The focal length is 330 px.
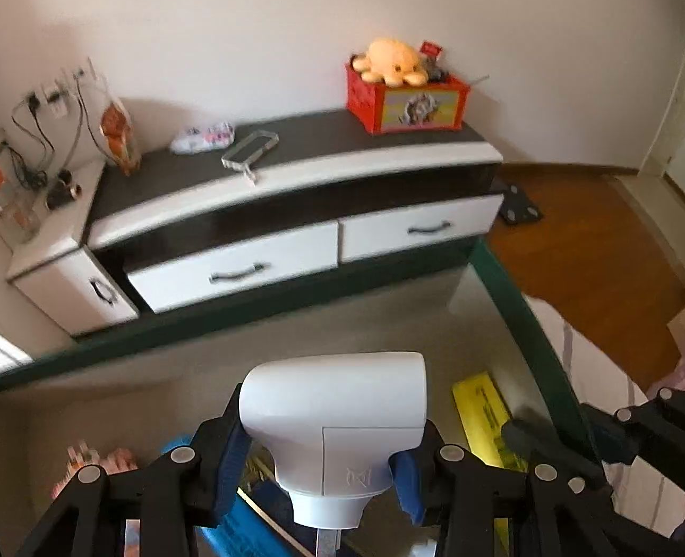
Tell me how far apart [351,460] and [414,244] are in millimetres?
978

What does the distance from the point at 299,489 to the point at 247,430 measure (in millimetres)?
23

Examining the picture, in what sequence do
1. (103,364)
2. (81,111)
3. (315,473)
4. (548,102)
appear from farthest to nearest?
1. (548,102)
2. (81,111)
3. (103,364)
4. (315,473)

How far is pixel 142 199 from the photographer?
69.0 cm

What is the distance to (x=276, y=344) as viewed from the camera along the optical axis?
0.465 feet

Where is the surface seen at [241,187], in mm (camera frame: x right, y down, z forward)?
(-227, -212, 705)

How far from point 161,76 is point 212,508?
0.98 metres

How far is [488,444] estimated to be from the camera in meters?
0.12

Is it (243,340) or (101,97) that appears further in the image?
(101,97)

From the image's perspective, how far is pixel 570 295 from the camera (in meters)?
1.06

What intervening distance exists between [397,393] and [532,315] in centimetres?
6.7

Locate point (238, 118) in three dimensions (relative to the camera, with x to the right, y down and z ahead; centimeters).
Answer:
(-30.4, -49.2, 87.7)

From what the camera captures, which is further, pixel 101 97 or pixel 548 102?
pixel 548 102

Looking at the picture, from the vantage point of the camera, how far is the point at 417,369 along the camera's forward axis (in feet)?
0.26

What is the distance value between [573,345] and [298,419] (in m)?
0.18

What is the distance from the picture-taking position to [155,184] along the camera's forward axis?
721 mm

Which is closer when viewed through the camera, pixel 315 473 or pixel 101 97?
pixel 315 473

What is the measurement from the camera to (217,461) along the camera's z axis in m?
0.07

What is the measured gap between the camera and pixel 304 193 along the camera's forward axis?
0.82m

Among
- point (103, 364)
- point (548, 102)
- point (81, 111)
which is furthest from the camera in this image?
point (548, 102)

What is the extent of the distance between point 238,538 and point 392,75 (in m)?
0.91

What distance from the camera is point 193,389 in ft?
0.46

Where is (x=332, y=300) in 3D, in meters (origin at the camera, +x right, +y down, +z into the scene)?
(-0.004, 0.009, 0.131)
